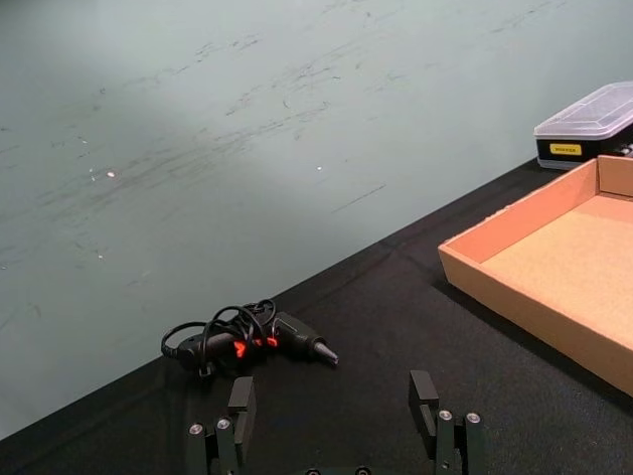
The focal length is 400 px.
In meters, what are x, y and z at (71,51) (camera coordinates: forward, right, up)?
(0.559, -0.350, 0.266)

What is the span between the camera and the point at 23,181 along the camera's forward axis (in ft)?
1.94

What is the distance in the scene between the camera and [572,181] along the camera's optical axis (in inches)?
15.18

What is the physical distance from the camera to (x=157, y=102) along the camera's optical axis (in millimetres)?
609

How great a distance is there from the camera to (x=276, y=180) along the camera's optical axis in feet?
2.30

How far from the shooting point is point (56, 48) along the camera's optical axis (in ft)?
1.81

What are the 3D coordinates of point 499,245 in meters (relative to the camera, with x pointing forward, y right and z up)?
(0.373, 0.173, -0.007)

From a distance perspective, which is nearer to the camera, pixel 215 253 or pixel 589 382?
pixel 589 382

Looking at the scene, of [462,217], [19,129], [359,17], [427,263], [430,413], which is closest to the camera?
[430,413]

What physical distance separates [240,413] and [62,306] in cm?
63.9

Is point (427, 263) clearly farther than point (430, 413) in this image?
Yes

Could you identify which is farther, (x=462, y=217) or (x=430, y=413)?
(x=462, y=217)

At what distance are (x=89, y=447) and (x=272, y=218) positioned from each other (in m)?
0.45

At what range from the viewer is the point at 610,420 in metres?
0.21

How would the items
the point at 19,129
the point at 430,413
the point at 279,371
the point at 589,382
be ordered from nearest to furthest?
1. the point at 430,413
2. the point at 589,382
3. the point at 279,371
4. the point at 19,129

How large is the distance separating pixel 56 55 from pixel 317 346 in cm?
55.5

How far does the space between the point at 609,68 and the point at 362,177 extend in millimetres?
612

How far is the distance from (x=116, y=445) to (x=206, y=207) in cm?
41.1

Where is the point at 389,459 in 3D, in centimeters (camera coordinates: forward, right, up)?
(24.0, 4.4, -13.4)

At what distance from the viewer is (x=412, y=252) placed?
1.429ft

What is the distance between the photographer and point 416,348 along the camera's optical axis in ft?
1.02

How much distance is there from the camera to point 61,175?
602 mm

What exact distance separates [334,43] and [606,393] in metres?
0.62
